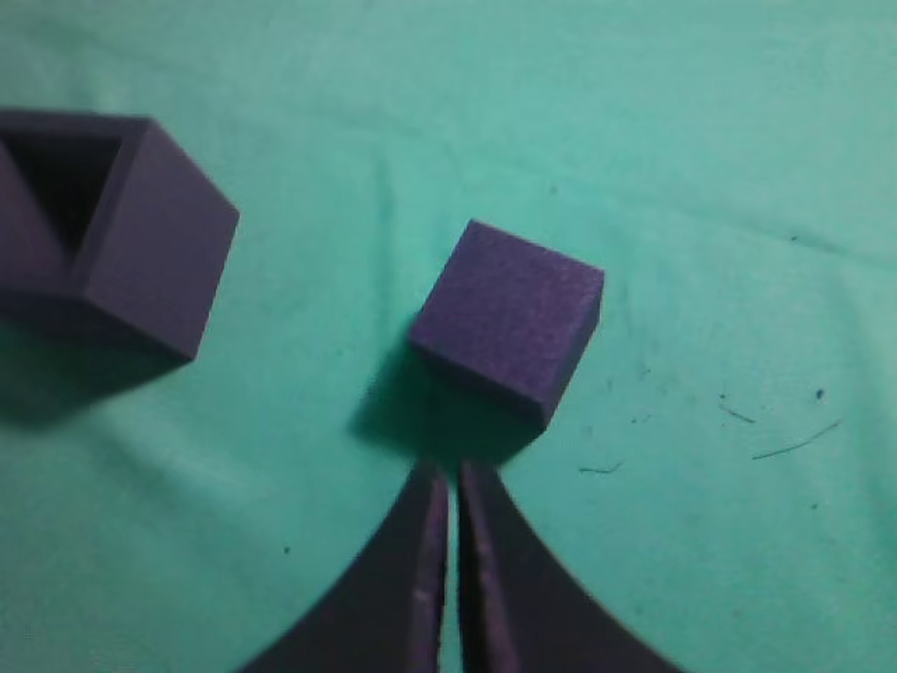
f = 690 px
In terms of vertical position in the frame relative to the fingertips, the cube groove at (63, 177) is further up.
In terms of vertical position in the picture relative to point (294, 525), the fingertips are further up.
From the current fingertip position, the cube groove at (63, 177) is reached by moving 16.1 cm to the left, 0.2 cm up and 20.2 cm forward.
